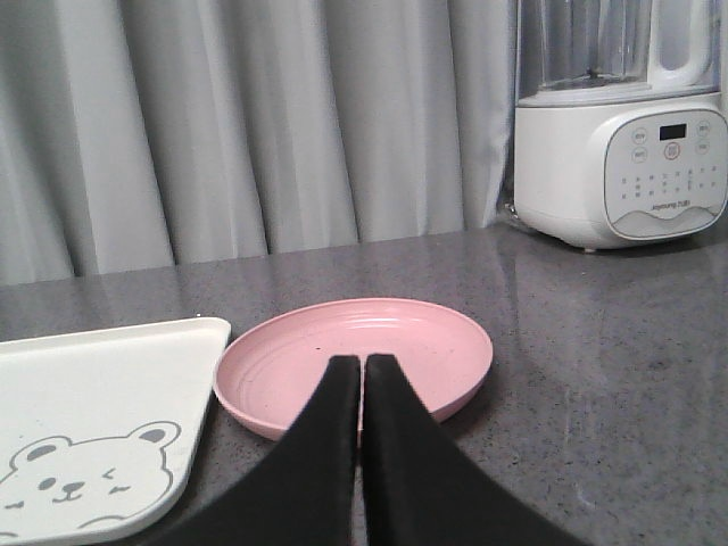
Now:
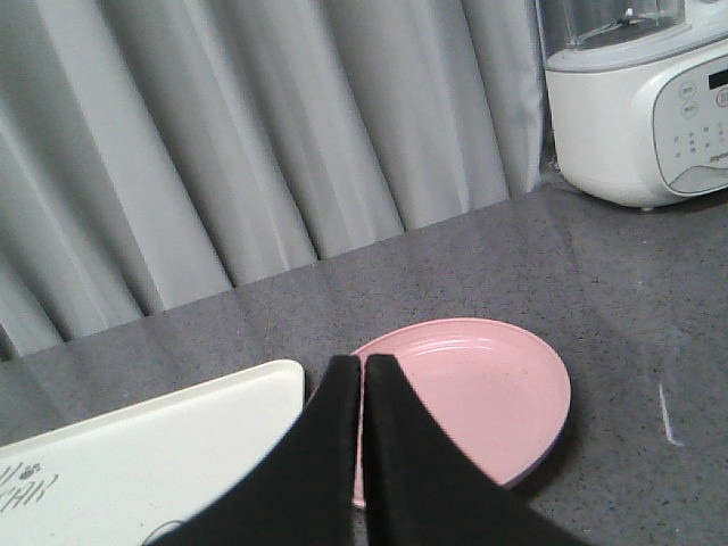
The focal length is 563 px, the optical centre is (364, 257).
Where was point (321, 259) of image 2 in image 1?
[271, 253]
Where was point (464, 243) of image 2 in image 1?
[414, 257]
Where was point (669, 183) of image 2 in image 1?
[612, 223]
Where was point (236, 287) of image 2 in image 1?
[178, 264]
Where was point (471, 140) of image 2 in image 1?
[437, 165]
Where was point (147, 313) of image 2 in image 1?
[79, 273]
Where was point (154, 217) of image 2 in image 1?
[110, 175]
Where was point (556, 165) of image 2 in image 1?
[512, 207]
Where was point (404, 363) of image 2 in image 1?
[334, 333]
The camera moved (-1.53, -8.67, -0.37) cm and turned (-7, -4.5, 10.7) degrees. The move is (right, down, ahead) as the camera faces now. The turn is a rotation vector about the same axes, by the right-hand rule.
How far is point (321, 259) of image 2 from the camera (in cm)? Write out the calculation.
Same point in image 1: (271, 253)
Lens distortion: small
Corrected for the turn = (271, 253) rotated by (7, 4.5, -10.7) degrees = (310, 198)
Shift in y = 198 - 259 = -61 px
Pixels from centre = 198 - 257 = -59 px
Depth = (focal length * move down - pixels from centre * move ahead) / shift = (563 * (-8.67) - (-59) * (-0.37)) / (-61) = (-4881.21 - 21.83) / (-61) = -4903.04 / (-61) = 80.4 cm
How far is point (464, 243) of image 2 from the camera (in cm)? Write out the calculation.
Same point in image 1: (414, 257)
Lens distortion: small
Corrected for the turn = (414, 257) rotated by (7, 4.5, -10.7) degrees = (452, 174)
Shift in y = 174 - 243 = -69 px
Pixels from centre = 174 - 257 = -83 px
Depth = (focal length * move down - pixels from centre * move ahead) / shift = (563 * (-8.67) - (-83) * (-0.37)) / (-69) = (-4881.21 - 30.71) / (-69) = -4911.92 / (-69) = 71.2 cm
